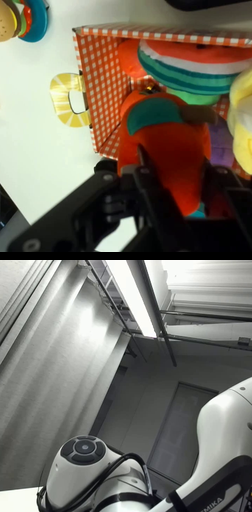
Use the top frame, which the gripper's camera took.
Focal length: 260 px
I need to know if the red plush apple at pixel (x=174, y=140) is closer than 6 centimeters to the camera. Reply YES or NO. NO
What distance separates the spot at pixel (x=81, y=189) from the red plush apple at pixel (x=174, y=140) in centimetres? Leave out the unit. 6.4
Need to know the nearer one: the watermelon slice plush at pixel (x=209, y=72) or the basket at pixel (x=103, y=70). watermelon slice plush
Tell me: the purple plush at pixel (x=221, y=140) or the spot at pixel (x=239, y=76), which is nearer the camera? spot at pixel (x=239, y=76)
